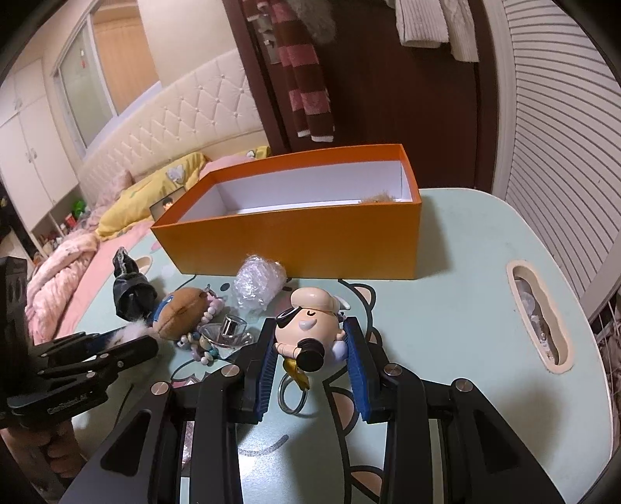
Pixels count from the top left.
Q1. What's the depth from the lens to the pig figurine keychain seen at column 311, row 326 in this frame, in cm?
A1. It's roughly 9.9 cm from the lens.

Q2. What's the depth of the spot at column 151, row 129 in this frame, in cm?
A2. It's roughly 81.6 cm from the lens.

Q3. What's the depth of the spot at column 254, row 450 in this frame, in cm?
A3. It's roughly 10.3 cm from the lens.

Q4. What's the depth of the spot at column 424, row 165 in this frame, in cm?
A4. It's roughly 70.1 cm from the lens.

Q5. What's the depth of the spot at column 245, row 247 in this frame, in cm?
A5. It's roughly 18.5 cm from the lens.

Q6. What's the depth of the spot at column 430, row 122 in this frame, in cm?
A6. It's roughly 58.6 cm from the lens.

